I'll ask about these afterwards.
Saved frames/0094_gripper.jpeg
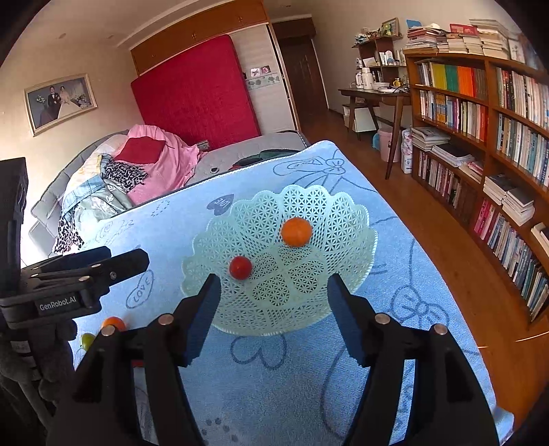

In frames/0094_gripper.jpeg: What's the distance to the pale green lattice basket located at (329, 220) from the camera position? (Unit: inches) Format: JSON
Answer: {"estimate_in": 10.4}
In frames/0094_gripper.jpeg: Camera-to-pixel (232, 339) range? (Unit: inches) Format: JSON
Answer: {"estimate_in": 8.0}
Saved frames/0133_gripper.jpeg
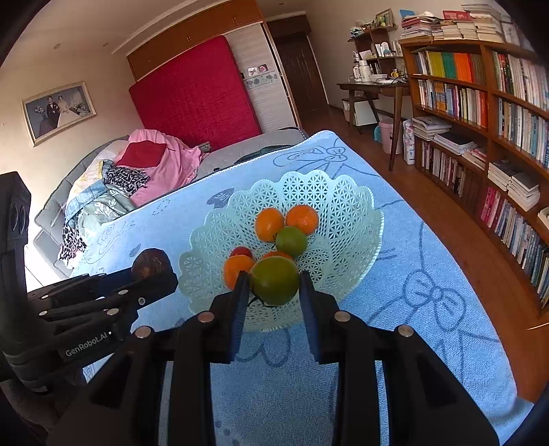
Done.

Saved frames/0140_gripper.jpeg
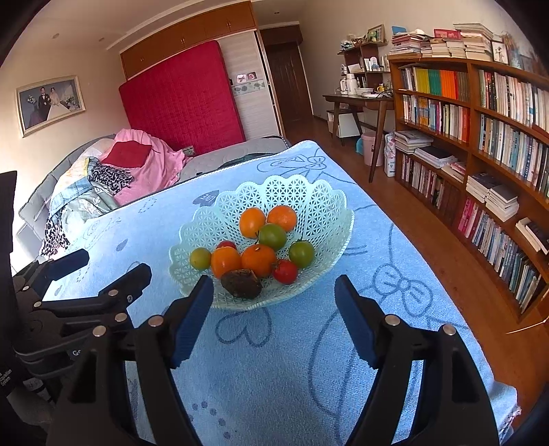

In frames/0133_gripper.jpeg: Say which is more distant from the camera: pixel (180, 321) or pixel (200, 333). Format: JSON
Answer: {"estimate": "pixel (180, 321)"}
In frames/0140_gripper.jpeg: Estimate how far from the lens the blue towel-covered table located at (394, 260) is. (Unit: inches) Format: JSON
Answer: {"estimate_in": 8.4}
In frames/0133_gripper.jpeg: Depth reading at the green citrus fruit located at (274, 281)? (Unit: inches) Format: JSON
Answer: {"estimate_in": 4.4}
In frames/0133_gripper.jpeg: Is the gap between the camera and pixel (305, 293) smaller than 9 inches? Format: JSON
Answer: {"estimate": true}
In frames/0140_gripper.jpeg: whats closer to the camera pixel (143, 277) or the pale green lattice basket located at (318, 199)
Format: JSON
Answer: {"estimate": "pixel (143, 277)"}
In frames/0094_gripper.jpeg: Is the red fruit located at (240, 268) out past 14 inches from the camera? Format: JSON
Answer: {"estimate": false}
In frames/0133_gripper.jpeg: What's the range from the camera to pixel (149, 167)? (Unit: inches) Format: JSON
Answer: {"estimate_in": 59.1}
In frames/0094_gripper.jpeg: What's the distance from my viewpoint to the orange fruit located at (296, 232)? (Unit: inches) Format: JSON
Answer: {"estimate_in": 10.2}
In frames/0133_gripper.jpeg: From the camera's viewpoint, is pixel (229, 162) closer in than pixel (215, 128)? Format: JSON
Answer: {"estimate": true}
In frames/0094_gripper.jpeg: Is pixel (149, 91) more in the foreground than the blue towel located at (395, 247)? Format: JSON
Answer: {"estimate": false}
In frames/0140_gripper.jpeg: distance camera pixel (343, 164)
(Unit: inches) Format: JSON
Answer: {"estimate_in": 84.2}
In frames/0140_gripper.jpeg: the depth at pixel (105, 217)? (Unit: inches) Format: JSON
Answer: {"estimate_in": 20.3}
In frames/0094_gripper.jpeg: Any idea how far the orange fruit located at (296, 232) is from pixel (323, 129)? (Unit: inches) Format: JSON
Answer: {"estimate_in": 139.3}
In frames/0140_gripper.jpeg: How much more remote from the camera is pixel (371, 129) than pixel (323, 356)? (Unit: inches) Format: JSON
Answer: {"estimate_in": 80.6}
